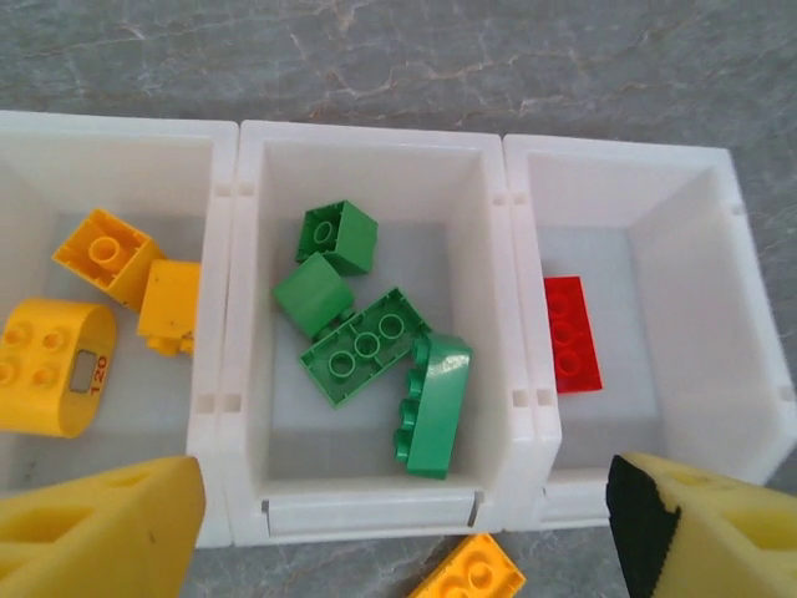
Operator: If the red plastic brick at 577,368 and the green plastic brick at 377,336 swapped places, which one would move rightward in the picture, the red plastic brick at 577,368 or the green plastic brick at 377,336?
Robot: the green plastic brick
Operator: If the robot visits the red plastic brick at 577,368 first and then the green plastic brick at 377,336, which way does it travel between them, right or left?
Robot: left
